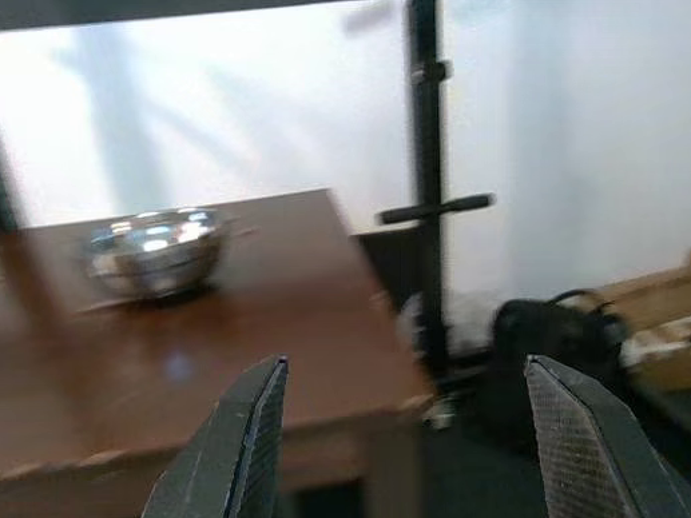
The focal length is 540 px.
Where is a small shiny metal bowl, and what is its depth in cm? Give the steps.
Position in the image: (150, 255)
Edges: (86, 262), (223, 247)
Size in the image = √((223 − 86)² + (262 − 247)²) = 138 px
Real size ≈ 12.8 cm
Distance from the camera = focal length × real size / size in the image = 540 × 12.8 / 138 = 50.1 cm
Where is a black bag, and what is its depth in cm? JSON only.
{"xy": [583, 339], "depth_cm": 100.3}
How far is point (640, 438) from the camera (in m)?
0.078
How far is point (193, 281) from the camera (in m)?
0.511
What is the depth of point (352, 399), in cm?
35.0
